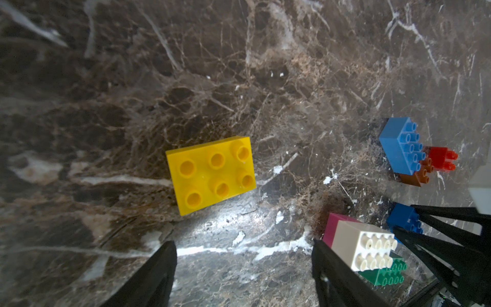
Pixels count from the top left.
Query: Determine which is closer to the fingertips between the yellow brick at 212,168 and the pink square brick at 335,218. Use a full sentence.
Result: Checking the yellow brick at 212,168 against the pink square brick at 335,218, the one nearer my gripper is the yellow brick.
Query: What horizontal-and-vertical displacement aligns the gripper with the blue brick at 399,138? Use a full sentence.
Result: The planar move that aligns the end effector with the blue brick at 399,138 is 0.173 m right and 0.017 m up.
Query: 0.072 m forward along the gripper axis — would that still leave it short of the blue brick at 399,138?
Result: yes
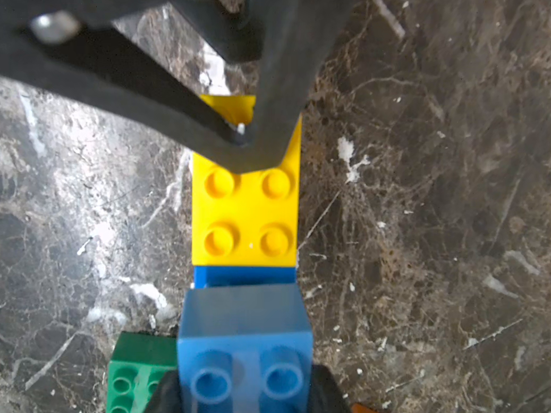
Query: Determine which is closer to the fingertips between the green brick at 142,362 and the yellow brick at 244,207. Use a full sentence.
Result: Checking the green brick at 142,362 against the yellow brick at 244,207, the one nearer my gripper is the yellow brick.
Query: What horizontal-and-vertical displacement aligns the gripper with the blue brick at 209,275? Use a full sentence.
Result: The planar move that aligns the end effector with the blue brick at 209,275 is 0.012 m left and 0.015 m up.
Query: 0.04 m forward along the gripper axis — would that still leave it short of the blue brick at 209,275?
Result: no
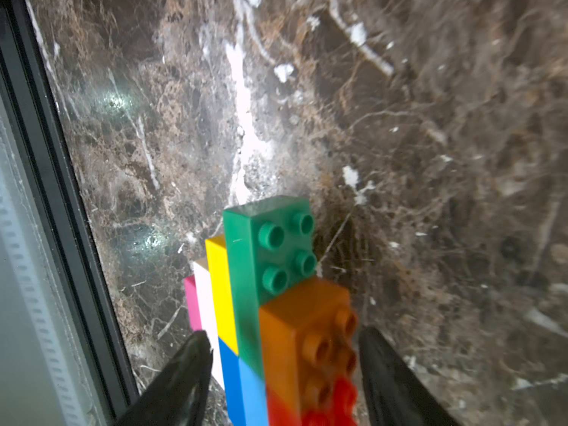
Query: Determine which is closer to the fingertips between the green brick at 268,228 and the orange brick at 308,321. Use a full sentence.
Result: Checking the green brick at 268,228 against the orange brick at 308,321, the one nearer my gripper is the orange brick.
